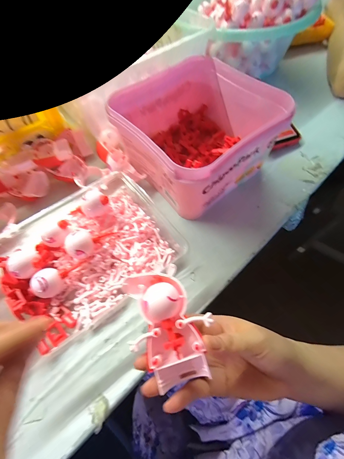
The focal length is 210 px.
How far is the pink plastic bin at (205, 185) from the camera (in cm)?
31.5
